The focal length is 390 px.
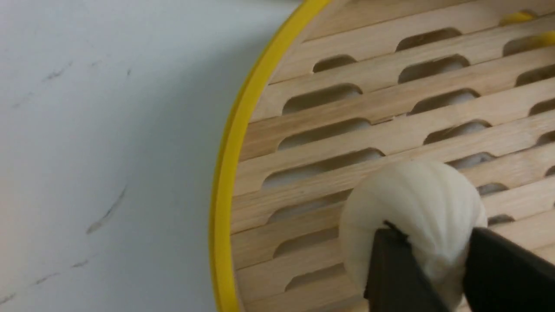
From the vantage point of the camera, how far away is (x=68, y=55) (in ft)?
0.617

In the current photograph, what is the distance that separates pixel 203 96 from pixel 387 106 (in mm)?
88

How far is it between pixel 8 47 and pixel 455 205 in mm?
204

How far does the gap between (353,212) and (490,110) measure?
87 millimetres

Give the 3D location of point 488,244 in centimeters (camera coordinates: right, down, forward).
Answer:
(5.4, 2.2, 10.2)

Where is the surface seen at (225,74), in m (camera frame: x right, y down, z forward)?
(-0.027, -0.043, 0.195)

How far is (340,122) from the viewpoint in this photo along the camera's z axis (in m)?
0.161

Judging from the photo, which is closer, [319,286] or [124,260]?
[319,286]

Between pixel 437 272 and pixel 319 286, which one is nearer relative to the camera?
pixel 437 272

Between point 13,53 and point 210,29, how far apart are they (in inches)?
3.66

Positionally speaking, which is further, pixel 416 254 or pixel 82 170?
pixel 82 170

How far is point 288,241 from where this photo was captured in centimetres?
15.5

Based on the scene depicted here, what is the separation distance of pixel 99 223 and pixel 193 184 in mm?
45

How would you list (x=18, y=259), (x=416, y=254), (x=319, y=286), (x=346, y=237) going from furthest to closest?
1. (x=18, y=259)
2. (x=319, y=286)
3. (x=346, y=237)
4. (x=416, y=254)

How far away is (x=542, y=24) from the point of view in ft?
0.549

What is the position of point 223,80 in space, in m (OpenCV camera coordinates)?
(-0.028, -0.040, 0.195)

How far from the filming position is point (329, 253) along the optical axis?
0.155 m

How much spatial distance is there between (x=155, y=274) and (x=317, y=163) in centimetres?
9.1

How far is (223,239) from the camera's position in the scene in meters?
0.118

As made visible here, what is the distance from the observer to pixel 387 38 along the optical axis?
165mm

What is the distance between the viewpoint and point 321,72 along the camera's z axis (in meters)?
0.161

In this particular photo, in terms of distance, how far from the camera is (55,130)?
183 mm

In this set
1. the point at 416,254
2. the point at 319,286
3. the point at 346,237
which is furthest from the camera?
the point at 319,286
